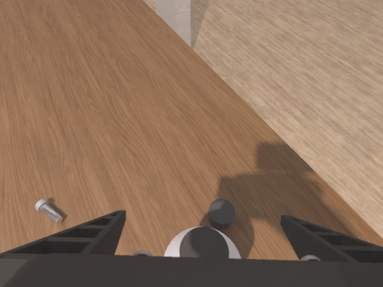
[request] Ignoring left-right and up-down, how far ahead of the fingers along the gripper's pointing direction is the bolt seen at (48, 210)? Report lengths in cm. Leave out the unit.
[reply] 19.6
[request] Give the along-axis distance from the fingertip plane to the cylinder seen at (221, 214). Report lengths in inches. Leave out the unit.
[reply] 7.0
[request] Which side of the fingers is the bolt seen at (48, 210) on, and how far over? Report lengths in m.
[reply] left by 0.166
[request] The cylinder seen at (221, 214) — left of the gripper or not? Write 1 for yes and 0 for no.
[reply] 0
